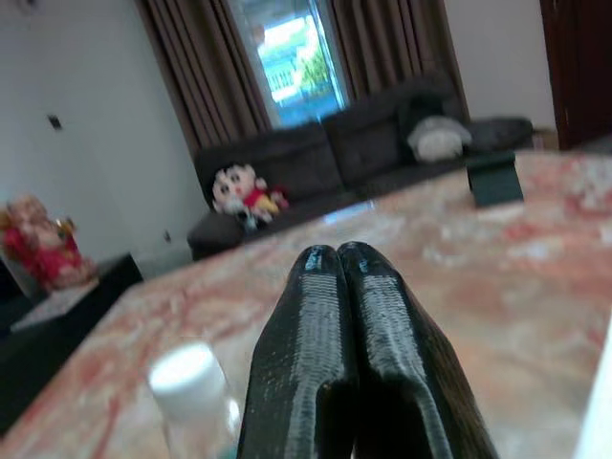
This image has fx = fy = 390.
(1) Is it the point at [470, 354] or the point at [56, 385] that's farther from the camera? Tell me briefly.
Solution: The point at [56, 385], I'd say.
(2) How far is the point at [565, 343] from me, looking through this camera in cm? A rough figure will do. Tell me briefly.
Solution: About 29 centimetres.
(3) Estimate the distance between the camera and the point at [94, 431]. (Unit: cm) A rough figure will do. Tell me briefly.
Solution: Approximately 39 centimetres.
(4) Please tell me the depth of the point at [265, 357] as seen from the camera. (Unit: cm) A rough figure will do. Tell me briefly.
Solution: About 6 centimetres.
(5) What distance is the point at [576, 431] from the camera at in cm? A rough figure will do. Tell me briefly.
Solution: Depth: 23 centimetres.
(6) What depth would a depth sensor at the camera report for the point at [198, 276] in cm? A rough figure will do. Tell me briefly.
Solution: Estimated at 74 centimetres.
